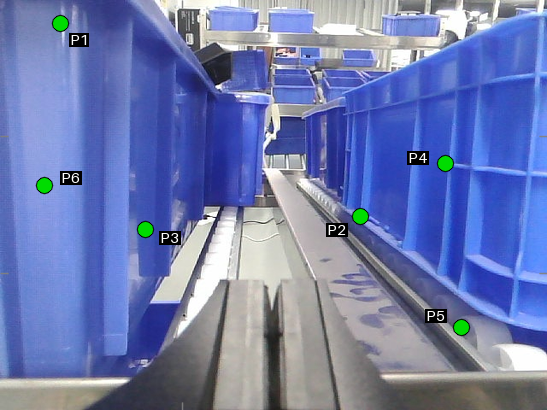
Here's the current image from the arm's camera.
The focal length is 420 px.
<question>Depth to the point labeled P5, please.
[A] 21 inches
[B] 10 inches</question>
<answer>B</answer>
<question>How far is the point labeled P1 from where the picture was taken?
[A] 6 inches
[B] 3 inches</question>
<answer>A</answer>
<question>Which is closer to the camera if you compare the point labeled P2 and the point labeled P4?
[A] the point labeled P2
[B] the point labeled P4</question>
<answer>B</answer>
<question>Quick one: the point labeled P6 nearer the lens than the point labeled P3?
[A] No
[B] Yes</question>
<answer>B</answer>
